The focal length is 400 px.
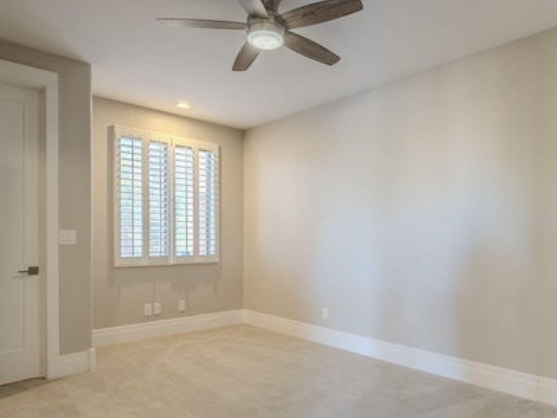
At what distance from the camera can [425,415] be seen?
246 cm

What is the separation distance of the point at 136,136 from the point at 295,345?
294 centimetres

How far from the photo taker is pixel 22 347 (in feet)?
11.4

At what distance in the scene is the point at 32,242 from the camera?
3586 millimetres

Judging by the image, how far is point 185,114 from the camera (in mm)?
5167

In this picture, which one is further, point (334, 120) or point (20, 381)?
point (334, 120)

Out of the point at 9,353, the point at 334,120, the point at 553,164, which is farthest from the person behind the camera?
the point at 334,120

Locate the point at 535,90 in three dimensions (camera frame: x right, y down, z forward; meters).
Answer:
(1.89, -0.87, 2.77)

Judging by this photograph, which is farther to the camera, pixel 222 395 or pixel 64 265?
pixel 64 265

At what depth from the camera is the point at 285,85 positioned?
4.03 meters

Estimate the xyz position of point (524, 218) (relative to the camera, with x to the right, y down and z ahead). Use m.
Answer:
(1.84, 0.07, 2.76)

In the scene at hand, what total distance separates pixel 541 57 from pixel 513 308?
6.11 ft

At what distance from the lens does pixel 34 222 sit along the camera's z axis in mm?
3599

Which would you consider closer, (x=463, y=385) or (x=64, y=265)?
(x=463, y=385)

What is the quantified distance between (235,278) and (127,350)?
1664 mm

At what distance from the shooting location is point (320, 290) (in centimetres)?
449

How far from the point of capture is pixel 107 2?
283cm

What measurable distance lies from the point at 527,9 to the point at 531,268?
5.80ft

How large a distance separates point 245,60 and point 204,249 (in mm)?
2910

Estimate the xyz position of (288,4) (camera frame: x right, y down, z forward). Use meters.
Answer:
(0.08, -1.32, 2.71)

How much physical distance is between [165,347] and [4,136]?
238 cm

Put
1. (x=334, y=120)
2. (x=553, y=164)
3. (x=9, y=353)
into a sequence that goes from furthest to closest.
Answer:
(x=334, y=120)
(x=9, y=353)
(x=553, y=164)

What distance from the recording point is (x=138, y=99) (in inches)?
184
